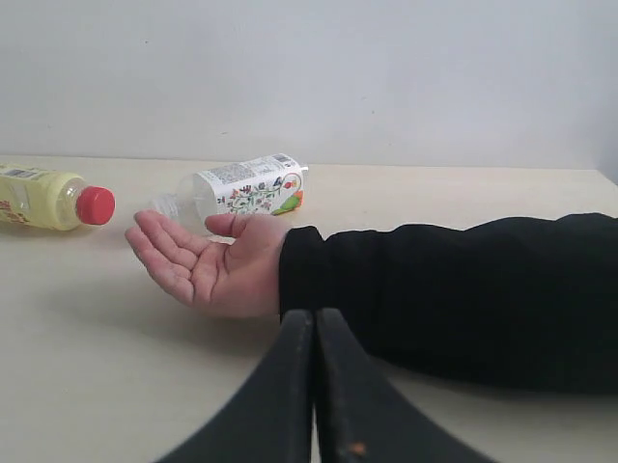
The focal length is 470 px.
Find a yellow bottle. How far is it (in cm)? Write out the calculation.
Pixel: (43, 199)
Edge pixels: (51, 230), (59, 171)
Size in pixels = sqrt((59 - 51)**2 + (230 - 171)**2) = 60 px
Physical size ~ 6.1 cm
Depth = focal length * physical size / size in pixels = 470 * 6.1 / 60 = 47.8 cm
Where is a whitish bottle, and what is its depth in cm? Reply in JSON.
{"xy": [241, 189], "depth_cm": 49.0}
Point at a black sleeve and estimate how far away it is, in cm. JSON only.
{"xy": [454, 289], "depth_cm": 28.8}
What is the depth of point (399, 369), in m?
0.361
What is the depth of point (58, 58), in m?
0.630
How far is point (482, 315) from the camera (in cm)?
28.2
